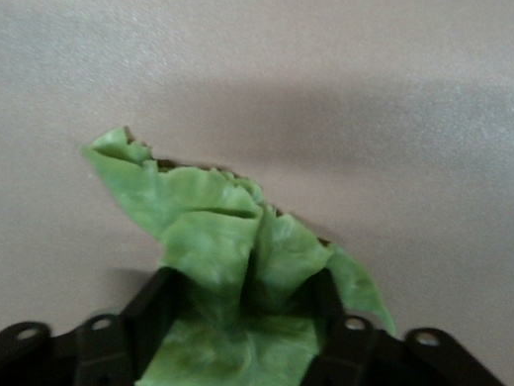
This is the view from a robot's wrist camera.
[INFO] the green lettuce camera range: 14.2 centimeters.
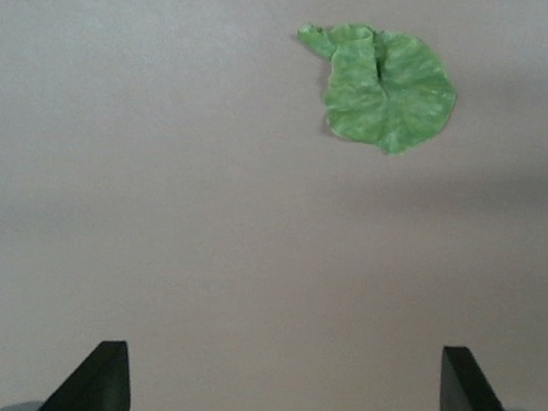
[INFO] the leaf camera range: 46.3 centimeters.
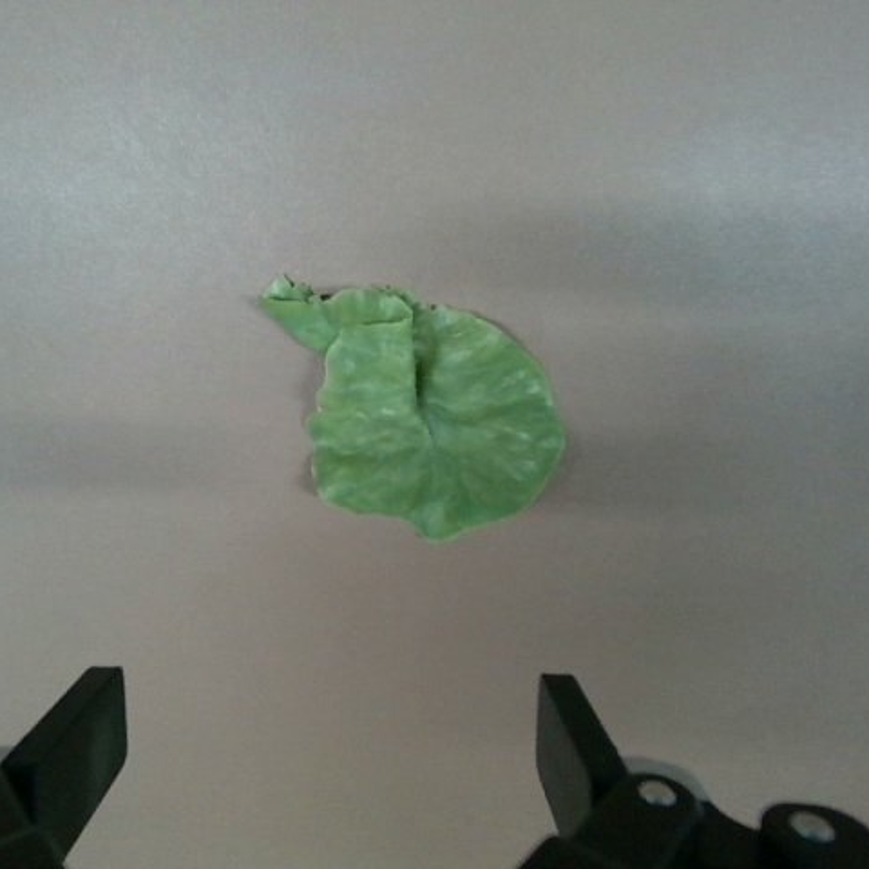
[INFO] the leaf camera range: 31.0 centimeters.
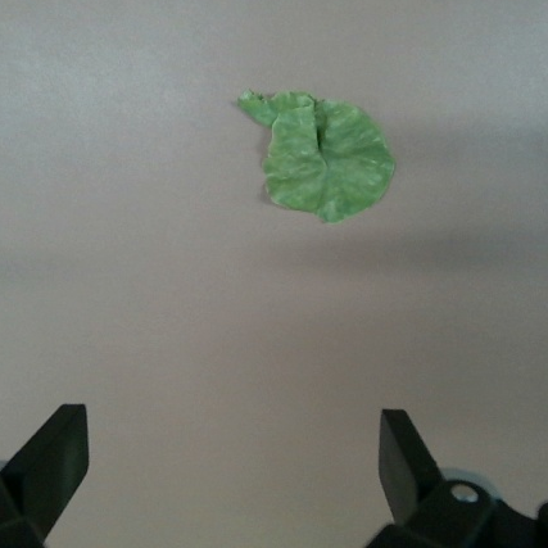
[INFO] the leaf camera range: 43.4 centimeters.
